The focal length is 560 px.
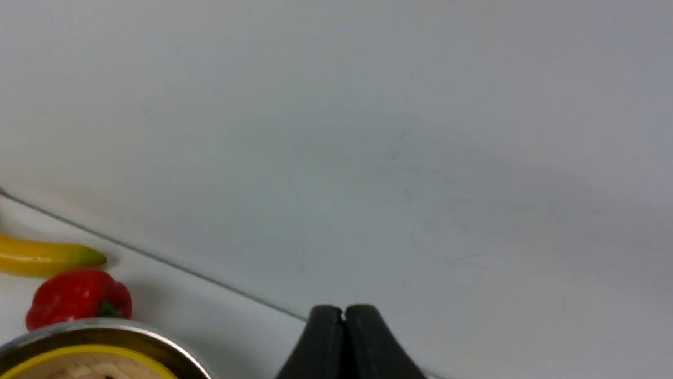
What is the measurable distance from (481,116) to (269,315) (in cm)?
38.5

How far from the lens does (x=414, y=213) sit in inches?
16.19

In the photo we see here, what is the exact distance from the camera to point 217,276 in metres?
0.634

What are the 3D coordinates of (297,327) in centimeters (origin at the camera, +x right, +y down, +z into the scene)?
(-4.3, 15.2, 61.8)

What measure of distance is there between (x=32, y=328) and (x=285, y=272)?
246mm

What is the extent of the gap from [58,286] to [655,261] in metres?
0.506

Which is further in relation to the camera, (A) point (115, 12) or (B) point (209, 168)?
(B) point (209, 168)

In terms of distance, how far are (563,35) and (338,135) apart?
158 millimetres

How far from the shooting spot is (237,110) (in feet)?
1.351

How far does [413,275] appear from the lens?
46.9 cm

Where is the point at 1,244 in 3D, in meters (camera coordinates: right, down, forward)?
(-0.363, 0.060, 0.608)

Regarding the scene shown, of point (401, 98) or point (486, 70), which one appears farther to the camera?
point (401, 98)

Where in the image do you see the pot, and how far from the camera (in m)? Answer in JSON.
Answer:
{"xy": [101, 328], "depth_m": 0.498}

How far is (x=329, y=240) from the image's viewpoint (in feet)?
1.596

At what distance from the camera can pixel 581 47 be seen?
27.5 cm

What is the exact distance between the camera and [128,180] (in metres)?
0.561

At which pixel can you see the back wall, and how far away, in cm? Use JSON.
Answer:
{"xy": [413, 90], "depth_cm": 33.3}

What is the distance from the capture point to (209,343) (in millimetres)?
603

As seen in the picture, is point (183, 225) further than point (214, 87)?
Yes
